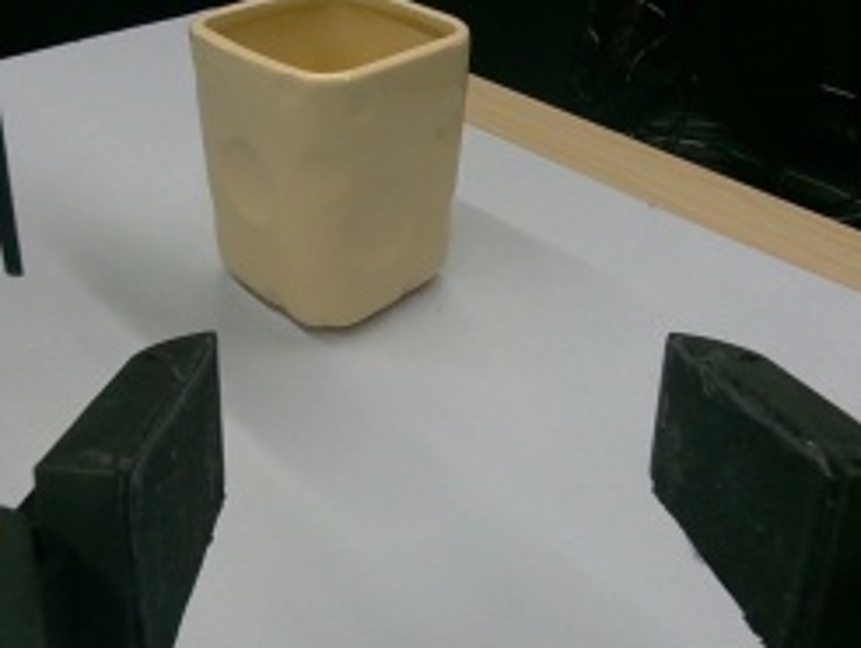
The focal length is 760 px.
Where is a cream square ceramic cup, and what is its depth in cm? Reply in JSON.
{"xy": [330, 99], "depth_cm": 24.0}
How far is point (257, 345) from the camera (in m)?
0.31
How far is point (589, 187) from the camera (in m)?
0.41
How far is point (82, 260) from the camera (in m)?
0.35
